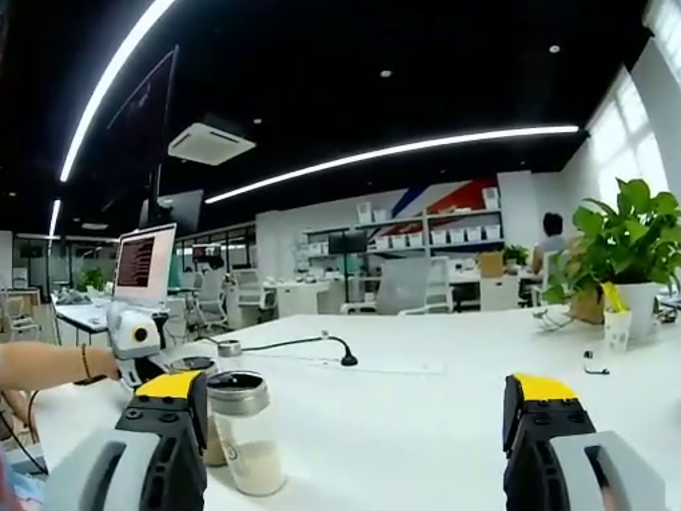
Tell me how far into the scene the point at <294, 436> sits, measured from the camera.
30.4cm.
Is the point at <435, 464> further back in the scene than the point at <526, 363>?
Nope.
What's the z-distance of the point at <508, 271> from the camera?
255.1cm.
